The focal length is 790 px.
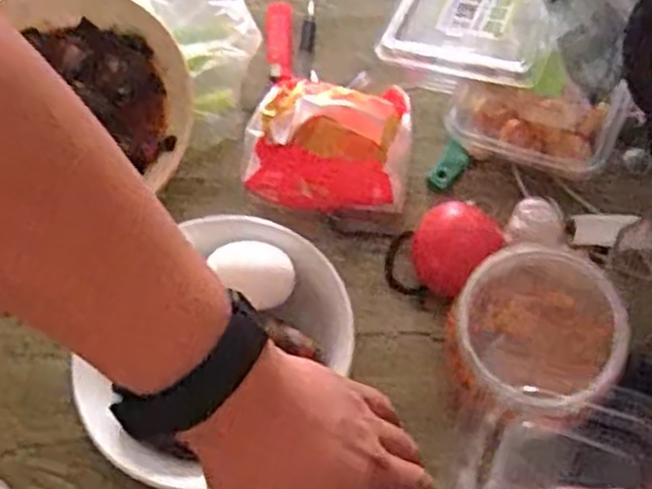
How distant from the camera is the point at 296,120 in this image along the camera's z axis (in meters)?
0.568

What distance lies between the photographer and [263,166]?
1.925ft

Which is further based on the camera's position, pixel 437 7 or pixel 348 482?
pixel 437 7

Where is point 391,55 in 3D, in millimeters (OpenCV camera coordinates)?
(44, -128, 524)

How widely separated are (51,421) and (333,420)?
25.4 centimetres

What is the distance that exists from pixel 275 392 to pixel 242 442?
26 mm

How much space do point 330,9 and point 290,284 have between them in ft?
0.888

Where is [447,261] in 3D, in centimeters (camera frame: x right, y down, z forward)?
(8.4, 1.2, 54.0)

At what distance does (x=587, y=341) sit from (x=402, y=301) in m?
0.134

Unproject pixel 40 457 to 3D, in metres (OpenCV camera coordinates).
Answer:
(-0.184, 0.138, 0.558)

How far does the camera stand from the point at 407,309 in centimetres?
57.0

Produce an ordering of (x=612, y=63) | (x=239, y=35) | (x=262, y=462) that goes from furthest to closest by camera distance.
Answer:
(x=239, y=35) → (x=612, y=63) → (x=262, y=462)

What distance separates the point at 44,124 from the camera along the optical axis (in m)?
0.291

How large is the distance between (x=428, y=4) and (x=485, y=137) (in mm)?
104

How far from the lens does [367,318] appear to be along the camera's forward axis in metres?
0.570

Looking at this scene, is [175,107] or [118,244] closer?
[118,244]

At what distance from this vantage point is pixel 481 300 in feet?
1.791

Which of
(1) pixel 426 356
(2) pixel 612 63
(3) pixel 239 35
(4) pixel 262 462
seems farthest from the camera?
(3) pixel 239 35

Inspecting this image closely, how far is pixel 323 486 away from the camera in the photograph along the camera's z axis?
38.4 cm

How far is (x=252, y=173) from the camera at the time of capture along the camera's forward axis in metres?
0.587

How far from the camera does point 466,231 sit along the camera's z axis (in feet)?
1.741

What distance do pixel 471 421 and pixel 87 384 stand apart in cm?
24.7
